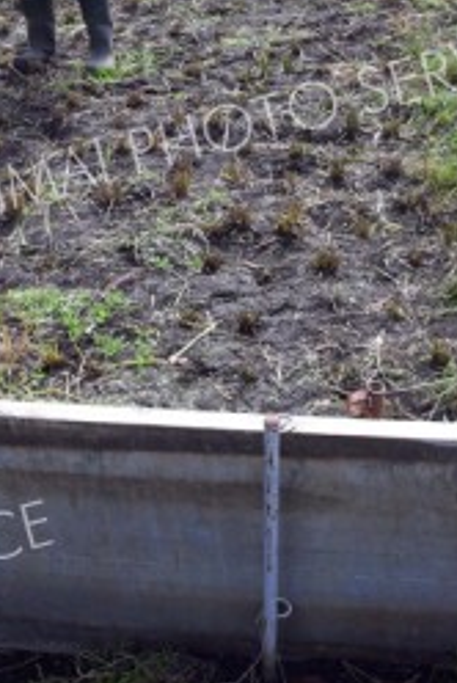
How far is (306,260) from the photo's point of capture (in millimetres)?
5051

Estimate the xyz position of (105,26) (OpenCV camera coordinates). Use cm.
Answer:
(-66, -169, 670)

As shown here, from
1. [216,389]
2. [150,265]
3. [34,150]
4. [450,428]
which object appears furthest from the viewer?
[34,150]

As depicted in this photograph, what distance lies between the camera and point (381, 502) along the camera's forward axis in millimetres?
3153

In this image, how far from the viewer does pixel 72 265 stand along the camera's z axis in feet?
16.5

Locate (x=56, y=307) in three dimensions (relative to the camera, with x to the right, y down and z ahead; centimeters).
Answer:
(-63, -13, 473)

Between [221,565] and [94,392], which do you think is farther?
[94,392]

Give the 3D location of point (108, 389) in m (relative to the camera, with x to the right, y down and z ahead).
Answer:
(-0.39, 0.15, 4.27)

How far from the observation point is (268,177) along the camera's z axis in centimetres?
573

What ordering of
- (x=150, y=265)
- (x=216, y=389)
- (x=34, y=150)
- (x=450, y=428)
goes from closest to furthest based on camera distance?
1. (x=450, y=428)
2. (x=216, y=389)
3. (x=150, y=265)
4. (x=34, y=150)

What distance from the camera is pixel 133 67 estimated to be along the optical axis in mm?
6886

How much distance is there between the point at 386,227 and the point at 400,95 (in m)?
1.50

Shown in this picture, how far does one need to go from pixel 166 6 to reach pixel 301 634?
5293 mm

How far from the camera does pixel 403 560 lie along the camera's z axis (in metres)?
3.23

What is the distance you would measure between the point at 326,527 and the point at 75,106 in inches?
147

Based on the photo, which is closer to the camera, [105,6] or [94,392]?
[94,392]

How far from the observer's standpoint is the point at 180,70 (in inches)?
270

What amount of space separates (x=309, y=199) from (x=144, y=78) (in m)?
1.68

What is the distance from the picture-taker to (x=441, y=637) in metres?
3.37

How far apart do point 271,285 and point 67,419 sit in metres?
1.88

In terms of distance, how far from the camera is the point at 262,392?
4241mm

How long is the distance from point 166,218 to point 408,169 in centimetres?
117

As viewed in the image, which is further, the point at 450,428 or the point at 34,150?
the point at 34,150
